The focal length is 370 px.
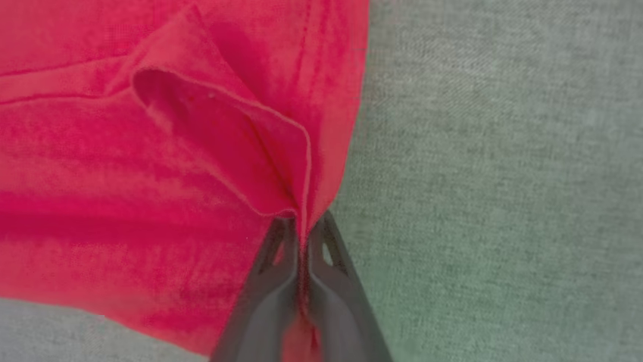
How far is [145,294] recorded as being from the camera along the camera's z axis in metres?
0.12

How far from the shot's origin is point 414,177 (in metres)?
0.11

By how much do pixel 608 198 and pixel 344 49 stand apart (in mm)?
82

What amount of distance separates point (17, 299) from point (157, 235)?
2.59 inches

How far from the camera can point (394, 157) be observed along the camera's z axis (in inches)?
4.27

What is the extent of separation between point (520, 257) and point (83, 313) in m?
0.15

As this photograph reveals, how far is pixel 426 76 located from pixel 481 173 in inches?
1.22

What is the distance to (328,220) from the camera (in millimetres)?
94

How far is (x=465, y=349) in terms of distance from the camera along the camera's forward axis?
11.6 centimetres

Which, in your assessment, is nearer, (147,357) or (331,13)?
(331,13)

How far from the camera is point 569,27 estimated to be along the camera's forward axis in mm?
99

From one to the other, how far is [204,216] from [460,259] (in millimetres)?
78

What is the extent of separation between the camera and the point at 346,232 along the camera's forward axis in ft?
0.37

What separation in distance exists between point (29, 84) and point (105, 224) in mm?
52

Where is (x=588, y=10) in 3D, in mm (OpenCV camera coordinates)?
(71, -45, 98)

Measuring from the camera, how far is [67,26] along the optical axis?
110mm

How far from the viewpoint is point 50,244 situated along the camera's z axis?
0.400 feet

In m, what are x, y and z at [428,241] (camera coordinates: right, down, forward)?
(0.031, 0.017, 0.112)

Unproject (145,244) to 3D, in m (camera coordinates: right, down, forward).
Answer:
(-0.057, 0.021, 0.120)
